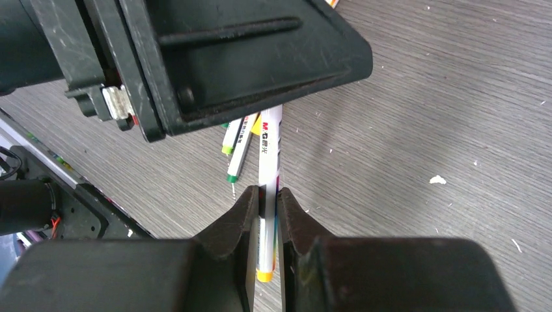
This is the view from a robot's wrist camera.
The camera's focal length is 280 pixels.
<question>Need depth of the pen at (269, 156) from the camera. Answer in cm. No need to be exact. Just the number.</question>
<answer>13</answer>
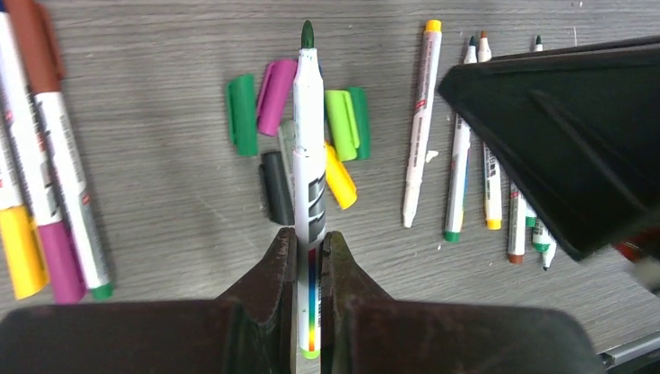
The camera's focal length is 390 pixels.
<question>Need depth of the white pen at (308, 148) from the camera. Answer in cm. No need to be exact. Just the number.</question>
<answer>11</answer>
